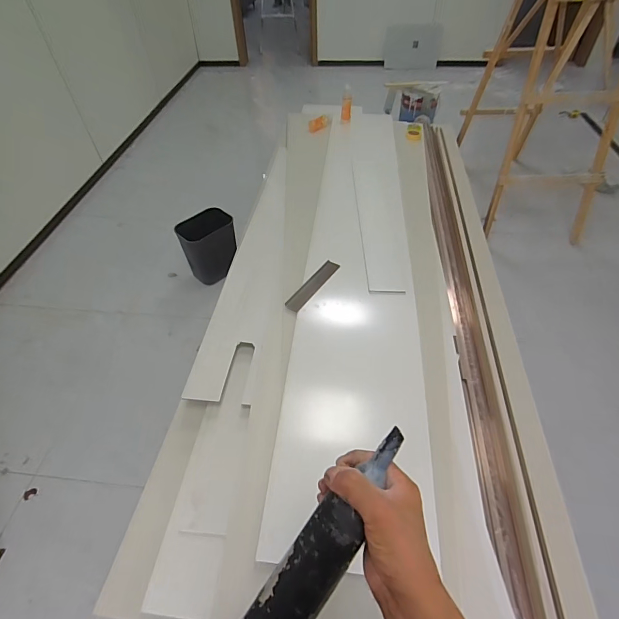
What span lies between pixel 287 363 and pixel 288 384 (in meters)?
0.08

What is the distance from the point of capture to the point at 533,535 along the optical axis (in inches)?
41.13

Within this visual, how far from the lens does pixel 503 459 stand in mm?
1181

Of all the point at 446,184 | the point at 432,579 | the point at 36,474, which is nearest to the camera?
the point at 432,579

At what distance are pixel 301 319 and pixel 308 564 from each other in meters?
1.05

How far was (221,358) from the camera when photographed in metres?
1.33

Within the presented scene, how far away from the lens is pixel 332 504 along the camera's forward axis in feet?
1.16

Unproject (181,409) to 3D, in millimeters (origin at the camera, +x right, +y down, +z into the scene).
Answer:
(-430, 335, 1296)

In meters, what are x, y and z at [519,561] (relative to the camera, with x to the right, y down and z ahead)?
(0.545, 0.653, 0.999)

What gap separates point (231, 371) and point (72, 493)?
30.15 inches

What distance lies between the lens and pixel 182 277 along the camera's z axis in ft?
7.01

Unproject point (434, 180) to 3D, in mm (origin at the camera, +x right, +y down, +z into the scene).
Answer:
(754, -780, 2325)

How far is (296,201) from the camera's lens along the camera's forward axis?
2110mm

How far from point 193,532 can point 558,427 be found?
1.67 m

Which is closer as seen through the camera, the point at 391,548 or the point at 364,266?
the point at 391,548

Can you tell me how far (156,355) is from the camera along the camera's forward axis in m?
1.79

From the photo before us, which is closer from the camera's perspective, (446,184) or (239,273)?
(239,273)

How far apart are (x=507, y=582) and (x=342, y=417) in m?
0.57

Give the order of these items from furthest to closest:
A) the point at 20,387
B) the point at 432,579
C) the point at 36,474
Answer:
the point at 20,387 > the point at 36,474 > the point at 432,579

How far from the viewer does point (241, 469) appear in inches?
42.07

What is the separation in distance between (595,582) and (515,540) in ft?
2.55

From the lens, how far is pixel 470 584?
2.926ft
